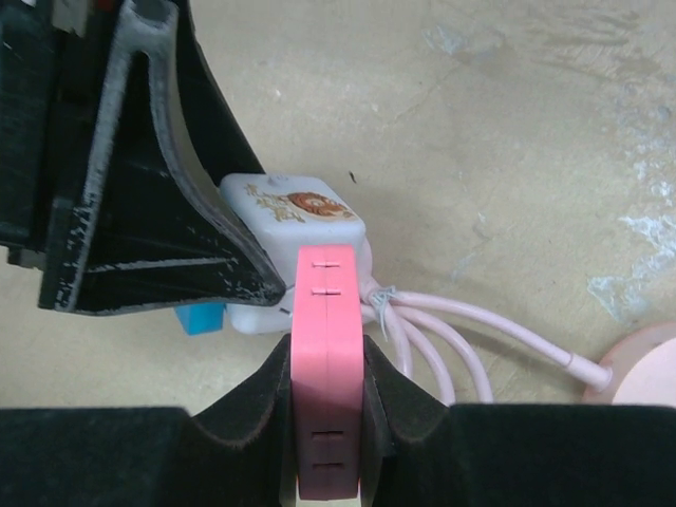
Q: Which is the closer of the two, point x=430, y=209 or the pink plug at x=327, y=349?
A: pink plug at x=327, y=349
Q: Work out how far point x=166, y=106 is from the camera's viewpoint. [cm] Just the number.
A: 10.2
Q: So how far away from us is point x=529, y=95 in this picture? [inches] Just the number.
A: 10.1
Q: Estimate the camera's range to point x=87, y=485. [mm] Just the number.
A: 30
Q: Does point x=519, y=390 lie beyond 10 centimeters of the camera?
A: yes
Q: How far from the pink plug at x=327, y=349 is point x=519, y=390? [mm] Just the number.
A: 179
